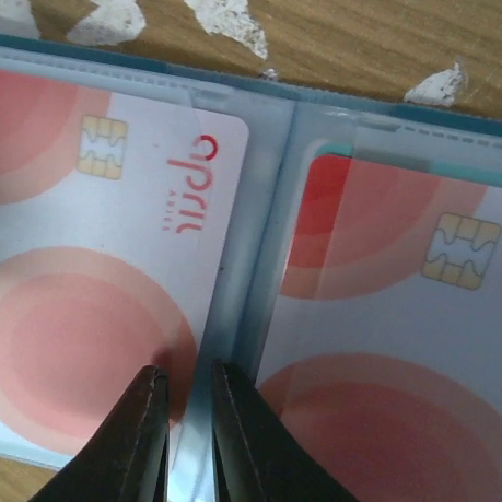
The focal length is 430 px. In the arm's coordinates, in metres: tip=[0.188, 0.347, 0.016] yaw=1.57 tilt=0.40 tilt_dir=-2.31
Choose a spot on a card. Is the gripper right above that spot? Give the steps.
Card: pixel (91, 212)
Where the gripper would land: (190, 388)
Offset right in the picture ≈ -0.018 m
Offset up in the picture ≈ 0.040 m
Picture right, in the arm's axes = (cos(yaw), sin(yaw)) = (cos(1.57), sin(1.57)) = (0.001, 1.000)
Picture up, in the arm's axes = (-sin(yaw), cos(yaw)) = (-1.000, 0.001)
Move = offset right × picture right + offset up × picture up = -0.018 × (0.001, 1.000) + 0.040 × (-1.000, 0.001) = (-0.040, -0.018) m
Goal = tip + move = (0.188, 0.347) + (-0.040, -0.018) = (0.148, 0.329) m
Distance to move = √((-0.040)² + (-0.018)²) = 0.044 m
Lined up (within 0.02 m)? 0.044 ≥ 0.02, so no
